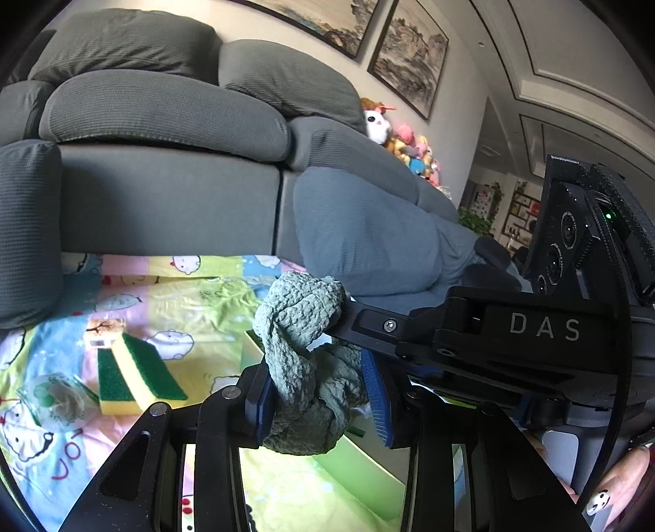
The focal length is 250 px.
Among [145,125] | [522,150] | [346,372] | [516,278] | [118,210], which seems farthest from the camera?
[522,150]

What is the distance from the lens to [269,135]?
55.5 centimetres

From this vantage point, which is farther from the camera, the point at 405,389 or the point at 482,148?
the point at 482,148

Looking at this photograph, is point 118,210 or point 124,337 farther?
point 118,210

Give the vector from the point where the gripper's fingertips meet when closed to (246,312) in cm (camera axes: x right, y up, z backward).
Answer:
(-14.7, -2.5, -32.5)

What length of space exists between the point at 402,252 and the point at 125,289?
0.759 metres

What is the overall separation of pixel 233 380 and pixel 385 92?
4.259 ft

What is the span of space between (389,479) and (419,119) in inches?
62.04

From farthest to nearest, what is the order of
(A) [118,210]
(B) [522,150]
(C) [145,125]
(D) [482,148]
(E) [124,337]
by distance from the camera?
(D) [482,148], (B) [522,150], (A) [118,210], (C) [145,125], (E) [124,337]

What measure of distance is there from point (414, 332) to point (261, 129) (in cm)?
63.4

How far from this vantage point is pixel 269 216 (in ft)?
2.183

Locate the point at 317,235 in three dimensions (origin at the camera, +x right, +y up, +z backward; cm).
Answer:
(-1.7, 10.6, -59.9)

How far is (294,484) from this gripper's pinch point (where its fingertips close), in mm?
171

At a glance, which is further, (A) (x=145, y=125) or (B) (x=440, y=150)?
(B) (x=440, y=150)

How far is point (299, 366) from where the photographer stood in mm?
93

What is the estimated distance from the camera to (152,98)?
0.339m

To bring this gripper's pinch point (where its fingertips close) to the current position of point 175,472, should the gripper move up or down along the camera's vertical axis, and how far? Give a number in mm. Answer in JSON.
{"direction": "down", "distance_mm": 23}

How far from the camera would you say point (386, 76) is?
89.2 centimetres

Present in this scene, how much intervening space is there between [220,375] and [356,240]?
0.445m

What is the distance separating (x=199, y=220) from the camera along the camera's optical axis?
53.6cm

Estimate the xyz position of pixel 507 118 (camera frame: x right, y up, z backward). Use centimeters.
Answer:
(209.2, 185.8, -186.9)

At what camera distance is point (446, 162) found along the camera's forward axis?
1508 mm

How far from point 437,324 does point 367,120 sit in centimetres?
105.2

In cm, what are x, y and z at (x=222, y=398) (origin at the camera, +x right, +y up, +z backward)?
(-3.4, -3.9, -7.3)

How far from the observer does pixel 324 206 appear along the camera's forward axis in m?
0.600

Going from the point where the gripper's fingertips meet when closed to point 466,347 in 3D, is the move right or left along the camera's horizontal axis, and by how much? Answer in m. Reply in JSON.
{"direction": "right", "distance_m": 0.035}

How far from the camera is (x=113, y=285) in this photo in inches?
15.96
